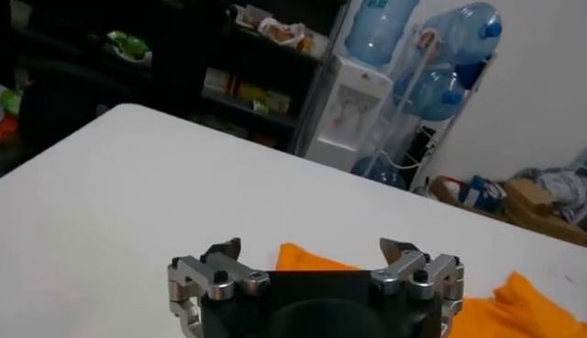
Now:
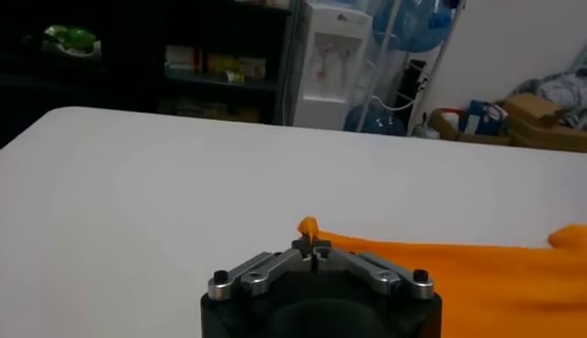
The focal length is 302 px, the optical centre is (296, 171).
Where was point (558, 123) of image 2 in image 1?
[553, 214]
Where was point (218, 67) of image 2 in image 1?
[247, 95]
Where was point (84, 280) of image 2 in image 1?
[134, 230]
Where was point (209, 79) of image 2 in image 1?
[237, 104]
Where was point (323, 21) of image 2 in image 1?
[348, 76]
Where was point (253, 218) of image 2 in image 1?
[260, 219]
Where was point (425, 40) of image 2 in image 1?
[437, 112]
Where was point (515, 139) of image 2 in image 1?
[511, 219]
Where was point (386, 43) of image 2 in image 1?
[401, 107]
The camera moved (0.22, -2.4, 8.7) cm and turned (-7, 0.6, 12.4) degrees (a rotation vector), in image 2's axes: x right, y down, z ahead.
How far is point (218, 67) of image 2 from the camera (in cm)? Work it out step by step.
Match in image 1: (247, 95)
Lens distortion: small
Without the rotation = (247, 95) rotated by (7, -0.6, -12.4) degrees = (222, 68)
Shift in x = 222 - 218 = 4 px, too small to triangulate
Estimated depth ≈ 161.7 cm
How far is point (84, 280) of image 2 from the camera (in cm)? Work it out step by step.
Match in image 1: (134, 230)
Lens distortion: small
Without the rotation = (134, 230) rotated by (7, -0.6, -12.4) degrees = (146, 226)
Shift in x = 146 - 84 = 62 px
Pixels from centre = 146 - 296 = -150 px
Depth = (focal length · move right - pixels from centre · move ahead) / shift = (302 · 0.22 - (-150) · 8.7) / 62 = (66.44 - (-1305)) / 62 = 1371.44 / 62 = 22.1 cm
